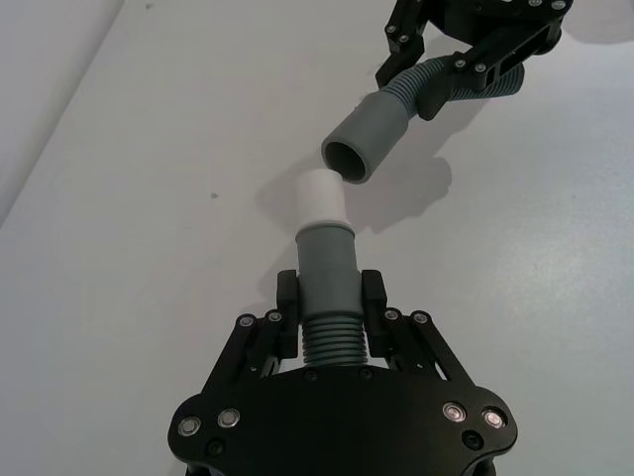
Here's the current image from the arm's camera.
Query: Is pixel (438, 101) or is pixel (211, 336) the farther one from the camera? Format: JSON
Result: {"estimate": "pixel (211, 336)"}
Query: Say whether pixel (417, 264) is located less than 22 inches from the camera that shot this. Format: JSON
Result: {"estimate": true}
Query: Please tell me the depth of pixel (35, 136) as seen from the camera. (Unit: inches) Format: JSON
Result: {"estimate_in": 12.5}
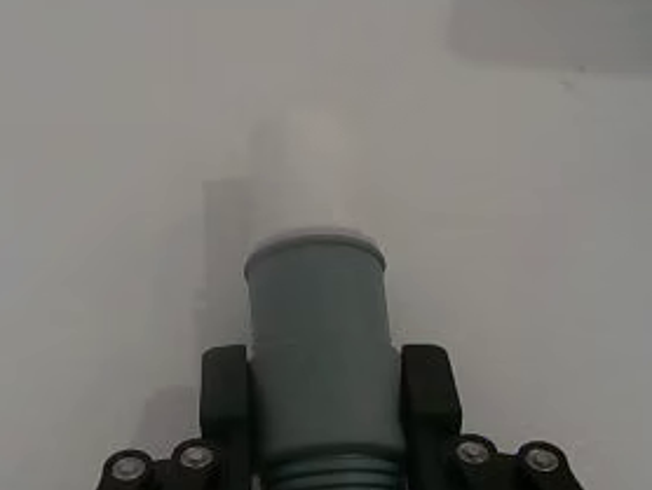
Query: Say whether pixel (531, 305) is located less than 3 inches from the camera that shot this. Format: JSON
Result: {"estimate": false}
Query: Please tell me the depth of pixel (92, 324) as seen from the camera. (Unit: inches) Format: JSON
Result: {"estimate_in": 6.0}
